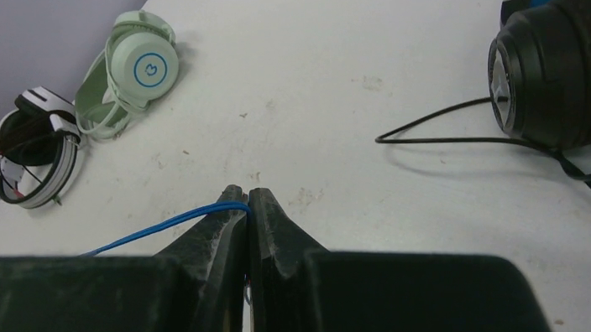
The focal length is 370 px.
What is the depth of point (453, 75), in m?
0.344
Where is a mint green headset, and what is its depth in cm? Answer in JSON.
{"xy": [133, 72], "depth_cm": 52.2}
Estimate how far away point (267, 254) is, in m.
0.080
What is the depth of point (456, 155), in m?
0.306
